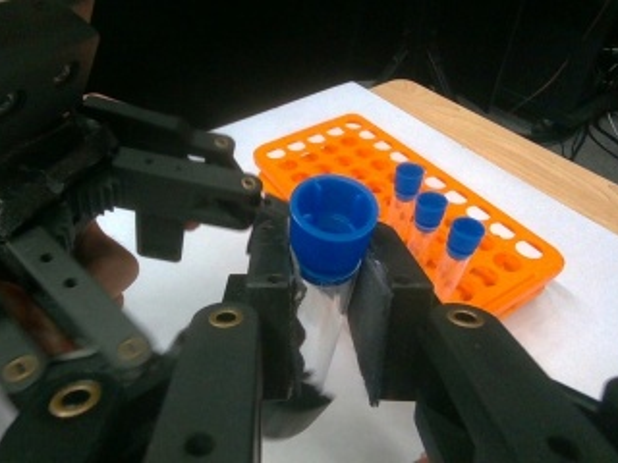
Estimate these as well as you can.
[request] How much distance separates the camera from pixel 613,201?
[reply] That's 43.3 centimetres.
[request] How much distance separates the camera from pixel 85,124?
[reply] That's 13.4 centimetres.
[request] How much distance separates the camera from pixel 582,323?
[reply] That's 31.3 centimetres.
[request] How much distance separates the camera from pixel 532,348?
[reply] That's 29.9 centimetres.
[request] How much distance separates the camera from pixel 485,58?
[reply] That's 146.8 centimetres.
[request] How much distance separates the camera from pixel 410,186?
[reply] That's 24.3 centimetres.
